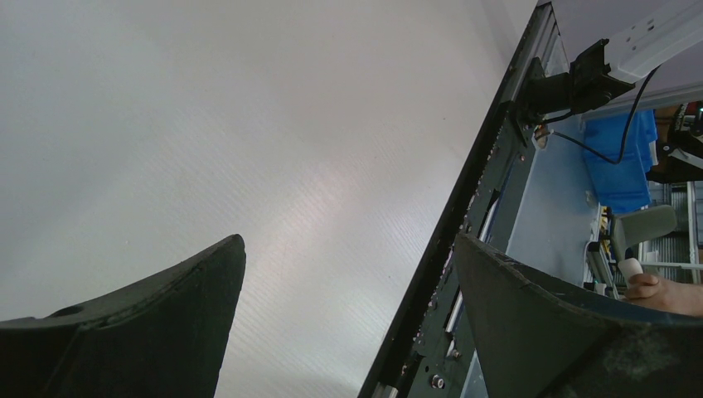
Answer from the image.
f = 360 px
> If I'm looking through this camera, how far away is the spot at [559, 26]?
about 811 mm
> If I'm looking through this camera, how far away is the spot at [27, 199]?
about 170 mm
> If I'm looking through this camera, how far away is the spot at [91, 277]?
about 186 mm
